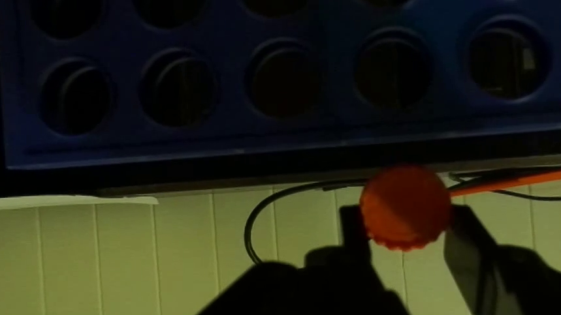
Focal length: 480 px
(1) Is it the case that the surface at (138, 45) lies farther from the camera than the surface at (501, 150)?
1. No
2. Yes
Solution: 1
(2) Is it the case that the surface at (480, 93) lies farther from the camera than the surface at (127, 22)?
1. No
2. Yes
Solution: 1
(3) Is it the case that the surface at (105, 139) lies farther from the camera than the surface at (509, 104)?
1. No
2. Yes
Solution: 2
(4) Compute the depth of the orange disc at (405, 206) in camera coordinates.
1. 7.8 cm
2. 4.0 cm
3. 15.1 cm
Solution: 3
